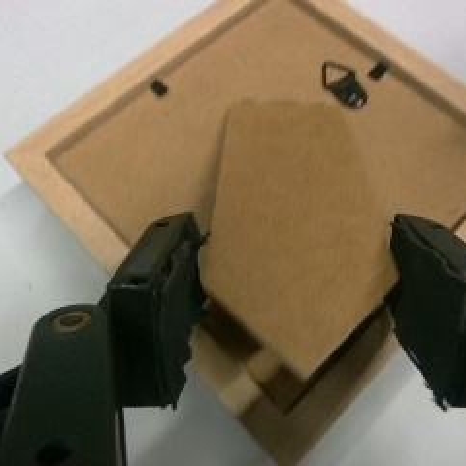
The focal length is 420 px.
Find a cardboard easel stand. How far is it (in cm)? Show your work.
Pixel: (294, 241)
Edge pixels: (211, 223), (391, 257)
Apparent size = sqrt((391 - 211)^2 + (257 - 223)^2) = 183 px
Real size ≈ 4.0 cm
Depth = focal length * real size / apparent size = 420 * 4.0 / 183 = 9.2 cm
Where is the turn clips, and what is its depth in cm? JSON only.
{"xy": [160, 86], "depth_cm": 13.9}
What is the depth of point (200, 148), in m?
0.131
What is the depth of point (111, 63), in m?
0.177
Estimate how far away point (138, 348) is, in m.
0.070
